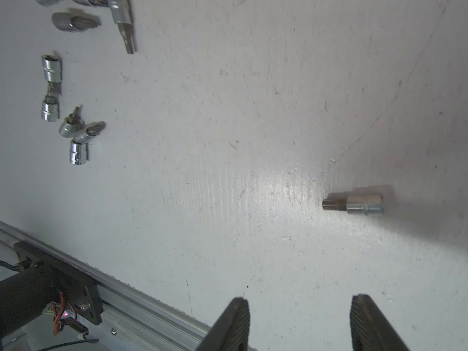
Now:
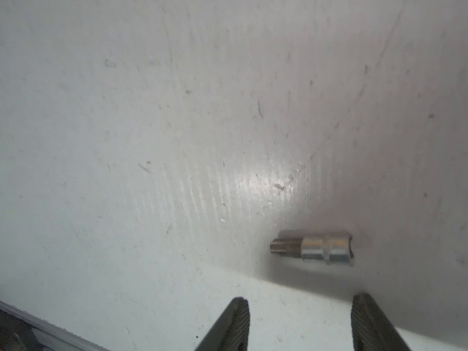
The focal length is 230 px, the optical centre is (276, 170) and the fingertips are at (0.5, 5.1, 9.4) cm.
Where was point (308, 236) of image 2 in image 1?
[351, 196]
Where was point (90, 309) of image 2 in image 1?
[157, 264]
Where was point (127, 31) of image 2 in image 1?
[241, 52]
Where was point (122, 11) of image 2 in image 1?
[240, 40]
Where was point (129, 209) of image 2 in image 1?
[213, 177]
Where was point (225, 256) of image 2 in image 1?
[284, 214]
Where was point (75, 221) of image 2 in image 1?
[164, 187]
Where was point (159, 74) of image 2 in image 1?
[258, 80]
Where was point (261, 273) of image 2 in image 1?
[310, 228]
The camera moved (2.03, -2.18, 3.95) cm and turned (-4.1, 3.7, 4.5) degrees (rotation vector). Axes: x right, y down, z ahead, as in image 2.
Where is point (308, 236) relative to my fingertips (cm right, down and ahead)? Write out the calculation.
Match in image 1: (351, 196)
Lens distortion: small
With the camera's turn undone = (351, 196) rotated by (4.1, -3.7, -4.5) degrees = (336, 174)
Parallax in y = 174 - 236 = -62 px
Pixels from centre = 174 - 170 = 4 px
Depth = (focal length * move down - pixels from centre * move ahead) / parallax = (230 * (-2.18) - 4 * 3.95) / (-62) = (-501.4 - 15.8) / (-62) = -517.2 / (-62) = 8.3 cm
Right of the camera ≈ 1.2 cm
Down from the camera ≈ 2.2 cm
Offset = (right, down, depth) - fingertips = (1.2, 2.2, 8.3) - (0.5, 5.1, 9.4) = (0.7, -2.9, -1.1) cm
Would closing now pinch that exact spot? no
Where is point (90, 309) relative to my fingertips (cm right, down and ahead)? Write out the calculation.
Match in image 1: (157, 264)
Lens distortion: small
With the camera's turn undone = (157, 264) rotated by (4.1, -3.7, -4.5) degrees = (148, 258)
Parallax in x = 148 - 90 = 58 px
Pixels from centre = 148 - 276 = -128 px
Depth = (focal length * move right - pixels from centre * move ahead) / parallax = (230 * 2.03 - (-128) * 3.95) / 58 = (466.9 - (-505.6)) / 58 = 972.5 / 58 = 16.8 cm
Right of the camera ≈ -13.7 cm
Down from the camera ≈ 9.5 cm
Offset = (right, down, depth) - fingertips = (-13.7, 9.5, 16.8) - (0.5, 5.1, 9.4) = (-14.2, 4.4, 7.4) cm
Would closing now pinch that exact spot? no
